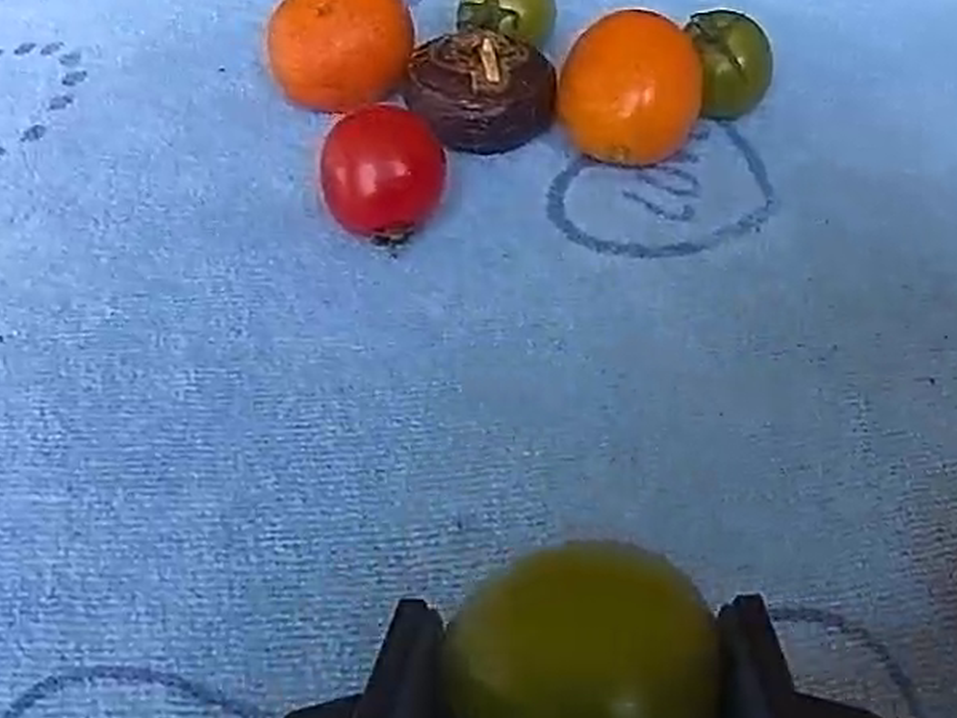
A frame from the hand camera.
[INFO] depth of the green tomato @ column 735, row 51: 10 inches
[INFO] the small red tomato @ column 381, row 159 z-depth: 8 inches
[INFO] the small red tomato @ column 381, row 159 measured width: 1 inch
